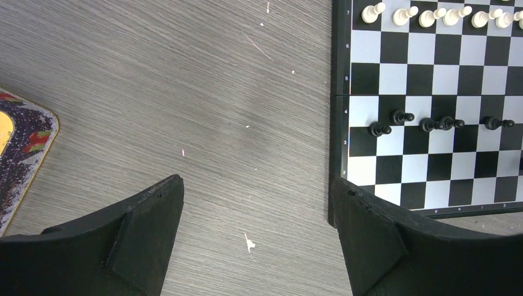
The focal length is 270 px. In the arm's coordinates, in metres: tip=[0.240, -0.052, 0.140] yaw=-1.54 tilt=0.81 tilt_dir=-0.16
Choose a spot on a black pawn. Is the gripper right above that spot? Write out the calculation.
Black pawn: pixel (378, 129)
Spot straight below the gripper: (234, 156)
Offset right in the image ≈ 0.144 m
Offset up in the image ≈ 0.027 m
Image right, in the arm's axes = (cos(yaw), sin(yaw)) = (cos(-1.54), sin(-1.54)) = (0.031, -1.000)
Image up, in the arm's axes = (-sin(yaw), cos(yaw)) = (1.000, 0.031)
Move = offset right × image right + offset up × image up = 0.144 × (0.031, -1.000) + 0.027 × (1.000, 0.031) = (0.031, -0.143) m
Target = tip + move = (0.240, -0.052) + (0.031, -0.143) = (0.271, -0.195) m
Distance to move = √(0.031² + (-0.143)²) = 0.146 m
Lined up (within 0.02 m)? 0.146 ≥ 0.02, so no
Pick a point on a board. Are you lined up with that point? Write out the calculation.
Board: pixel (438, 71)
Spot straight below the gripper: (234, 156)
Offset right in the image ≈ 0.216 m
Offset up in the image ≈ 0.089 m
Image right, in the arm's axes = (cos(yaw), sin(yaw)) = (cos(-1.54), sin(-1.54)) = (0.031, -1.000)
Image up, in the arm's axes = (-sin(yaw), cos(yaw)) = (1.000, 0.031)
Move = offset right × image right + offset up × image up = 0.216 × (0.031, -1.000) + 0.089 × (1.000, 0.031) = (0.096, -0.213) m
Target = tip + move = (0.240, -0.052) + (0.096, -0.213) = (0.336, -0.265) m
Distance to move = √(0.096² + (-0.213)²) = 0.234 m
Lined up (within 0.02 m)? 0.234 ≥ 0.02, so no
